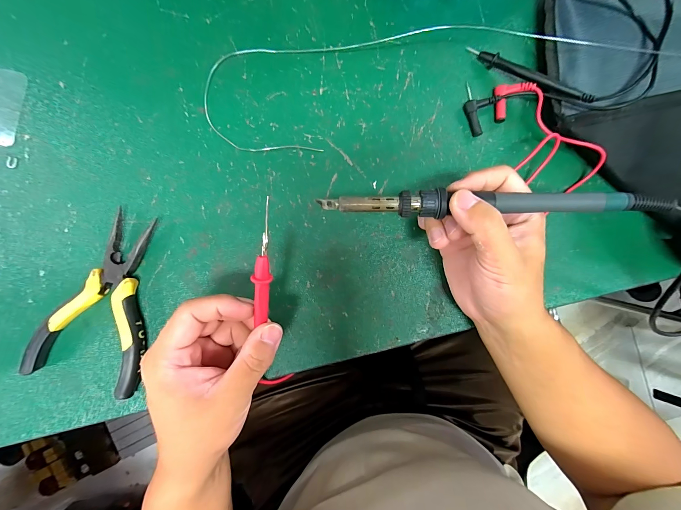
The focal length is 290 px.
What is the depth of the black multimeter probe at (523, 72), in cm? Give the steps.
Edge pixels: (466, 48), (589, 102)
Real size ≈ 13.0 cm
Apparent size = √((589 − 466)² + (102 − 48)²) = 134 px
Depth = focal length × real size / apparent size = 290 × 13.0 / 134 = 28.1 cm
